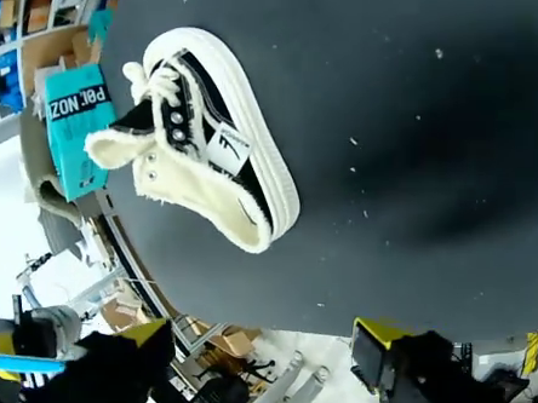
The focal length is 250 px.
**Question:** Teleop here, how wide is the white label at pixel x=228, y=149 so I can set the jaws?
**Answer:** 3.3 cm

